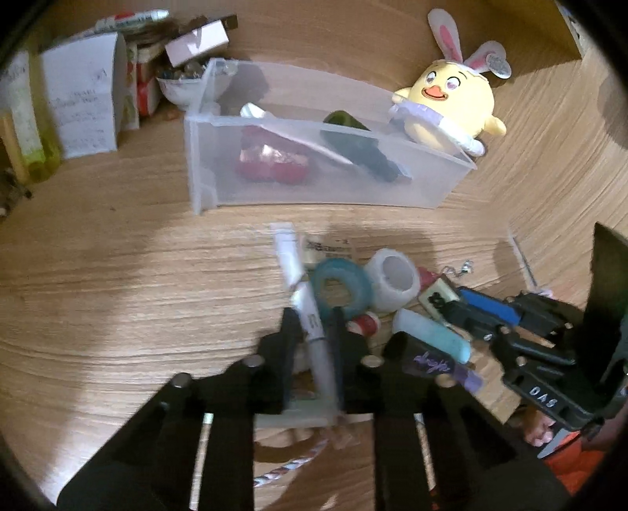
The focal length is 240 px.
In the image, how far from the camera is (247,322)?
0.433ft

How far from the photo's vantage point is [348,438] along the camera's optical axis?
0.348ft

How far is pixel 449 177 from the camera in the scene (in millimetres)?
205

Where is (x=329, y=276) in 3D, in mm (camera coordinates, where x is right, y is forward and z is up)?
(10, 149, -14)

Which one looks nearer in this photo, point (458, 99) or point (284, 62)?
point (458, 99)

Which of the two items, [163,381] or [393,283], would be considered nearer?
[163,381]

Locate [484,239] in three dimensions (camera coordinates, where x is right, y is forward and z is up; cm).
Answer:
(22.8, 26.2, 1.9)

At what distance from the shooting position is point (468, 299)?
0.15 meters

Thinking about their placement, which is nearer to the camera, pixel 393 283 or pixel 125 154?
pixel 393 283

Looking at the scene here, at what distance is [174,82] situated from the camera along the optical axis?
0.603ft

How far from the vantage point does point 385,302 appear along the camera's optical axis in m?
0.14

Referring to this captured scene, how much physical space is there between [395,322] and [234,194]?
14.2 cm

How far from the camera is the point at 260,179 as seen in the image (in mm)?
159

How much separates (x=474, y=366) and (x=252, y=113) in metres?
0.33

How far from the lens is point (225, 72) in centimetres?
19.1

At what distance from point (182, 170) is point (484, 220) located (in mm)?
389

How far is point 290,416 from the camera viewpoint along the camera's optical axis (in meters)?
0.09

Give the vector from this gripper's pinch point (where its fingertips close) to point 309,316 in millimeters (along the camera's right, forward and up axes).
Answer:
(-2, -13, 4)

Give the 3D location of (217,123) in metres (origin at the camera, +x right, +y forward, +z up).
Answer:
(-0.051, 0.107, 0.070)

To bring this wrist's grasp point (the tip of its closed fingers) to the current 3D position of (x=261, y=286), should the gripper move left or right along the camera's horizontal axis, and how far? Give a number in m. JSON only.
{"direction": "left", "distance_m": 0.032}

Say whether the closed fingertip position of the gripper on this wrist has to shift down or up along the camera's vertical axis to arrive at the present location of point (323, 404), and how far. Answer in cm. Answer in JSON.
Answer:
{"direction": "down", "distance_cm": 3.2}

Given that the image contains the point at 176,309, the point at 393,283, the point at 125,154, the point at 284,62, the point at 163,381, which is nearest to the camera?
the point at 163,381

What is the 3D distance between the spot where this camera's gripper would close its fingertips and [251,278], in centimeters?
4.7

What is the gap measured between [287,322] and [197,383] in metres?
0.05

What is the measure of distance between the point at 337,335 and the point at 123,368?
0.394ft

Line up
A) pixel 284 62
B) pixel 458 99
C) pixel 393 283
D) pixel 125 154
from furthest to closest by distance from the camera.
1. pixel 284 62
2. pixel 458 99
3. pixel 125 154
4. pixel 393 283

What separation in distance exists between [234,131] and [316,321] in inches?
4.36
